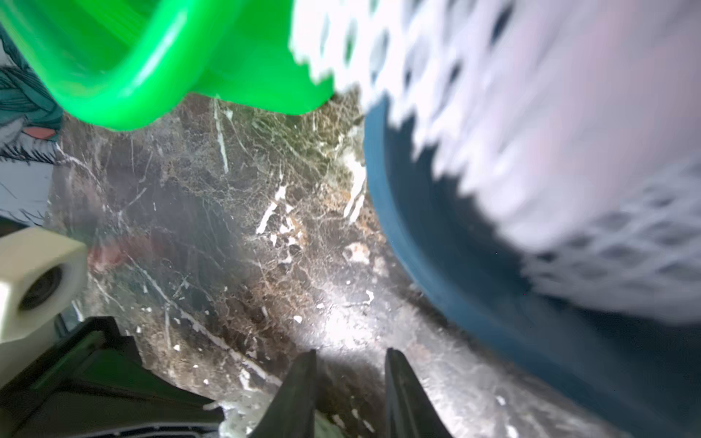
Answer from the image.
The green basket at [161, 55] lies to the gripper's left.
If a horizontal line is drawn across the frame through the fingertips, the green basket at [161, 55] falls above it.
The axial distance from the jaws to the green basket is 0.7 cm.
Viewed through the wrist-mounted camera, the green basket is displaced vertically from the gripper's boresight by 9.6 cm up.
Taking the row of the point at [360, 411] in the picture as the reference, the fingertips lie above it.
